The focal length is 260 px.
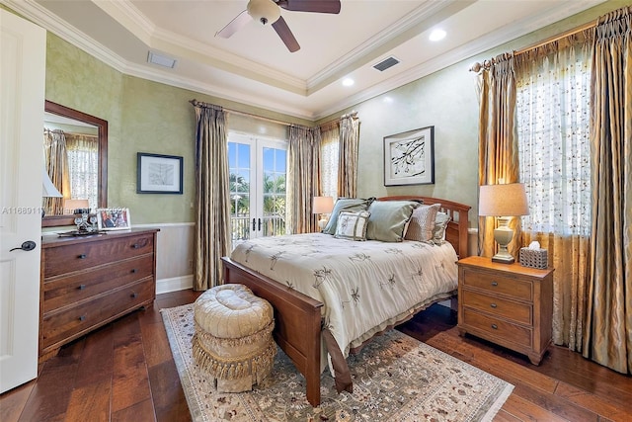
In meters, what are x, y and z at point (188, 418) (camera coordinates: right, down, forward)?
(-0.73, 1.18, 1.49)

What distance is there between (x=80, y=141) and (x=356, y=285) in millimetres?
3251

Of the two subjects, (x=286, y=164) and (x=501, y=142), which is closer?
(x=501, y=142)

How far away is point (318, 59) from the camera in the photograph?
141 inches

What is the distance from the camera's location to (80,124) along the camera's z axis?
2.83 meters

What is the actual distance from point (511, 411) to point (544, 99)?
99.3 inches

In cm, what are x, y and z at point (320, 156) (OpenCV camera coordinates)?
(8, -102, 495)

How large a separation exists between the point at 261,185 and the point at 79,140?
7.82ft

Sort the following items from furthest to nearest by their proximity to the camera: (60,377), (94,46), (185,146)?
(185,146)
(94,46)
(60,377)

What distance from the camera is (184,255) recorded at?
3.79m

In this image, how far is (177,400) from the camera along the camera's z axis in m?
1.64

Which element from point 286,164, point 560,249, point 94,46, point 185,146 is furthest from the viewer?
point 286,164

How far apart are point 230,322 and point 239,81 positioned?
338cm

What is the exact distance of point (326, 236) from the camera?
3.18 m

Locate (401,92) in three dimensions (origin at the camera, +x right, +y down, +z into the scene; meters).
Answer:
(1.17, -1.63, 3.62)

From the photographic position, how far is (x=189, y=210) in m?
3.84

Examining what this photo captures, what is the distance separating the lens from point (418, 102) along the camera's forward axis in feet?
11.2

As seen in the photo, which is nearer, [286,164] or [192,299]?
[192,299]

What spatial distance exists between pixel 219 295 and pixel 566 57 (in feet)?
11.5

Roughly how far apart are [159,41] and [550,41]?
3943 mm

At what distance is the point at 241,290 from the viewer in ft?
6.98

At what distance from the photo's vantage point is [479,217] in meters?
2.74
